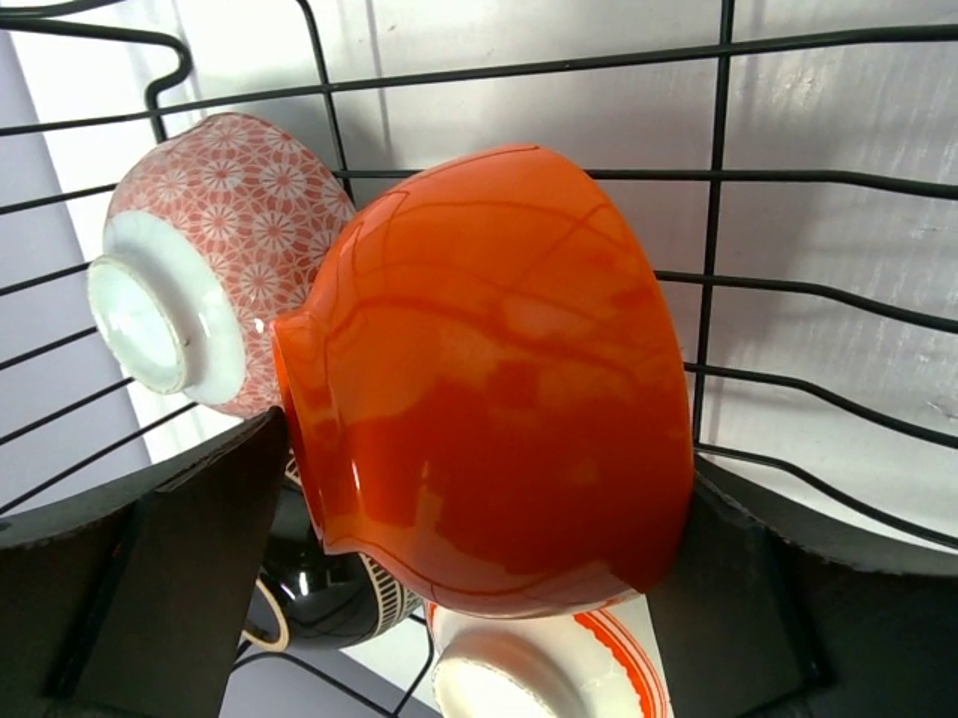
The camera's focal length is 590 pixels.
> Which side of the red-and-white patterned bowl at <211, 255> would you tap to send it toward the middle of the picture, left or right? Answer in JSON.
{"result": "left"}
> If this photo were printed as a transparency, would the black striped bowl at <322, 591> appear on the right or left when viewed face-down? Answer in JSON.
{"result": "right"}
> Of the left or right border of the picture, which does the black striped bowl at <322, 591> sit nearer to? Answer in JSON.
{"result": "left"}
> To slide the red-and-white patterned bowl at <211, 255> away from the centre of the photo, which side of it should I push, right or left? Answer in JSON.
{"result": "right"}
